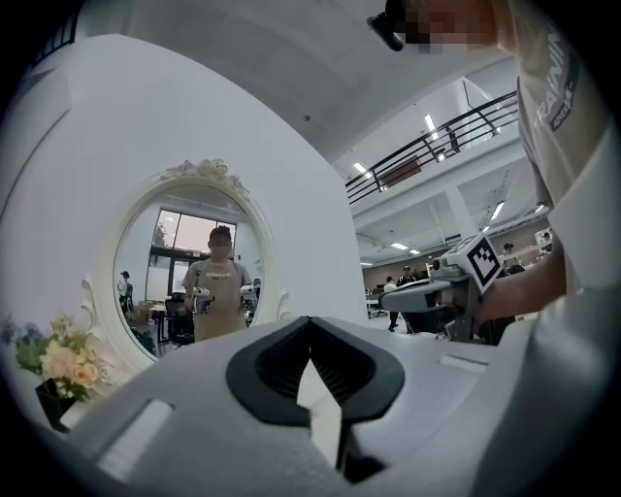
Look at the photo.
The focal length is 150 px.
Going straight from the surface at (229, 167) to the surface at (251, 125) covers 373 millimetres.
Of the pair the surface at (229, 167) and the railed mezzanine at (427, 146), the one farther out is the railed mezzanine at (427, 146).
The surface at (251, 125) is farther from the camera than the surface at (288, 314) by 123 millimetres.
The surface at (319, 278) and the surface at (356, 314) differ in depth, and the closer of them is the surface at (319, 278).
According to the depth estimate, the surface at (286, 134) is 812 millimetres from the camera.
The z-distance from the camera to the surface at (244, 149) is 545 millimetres.
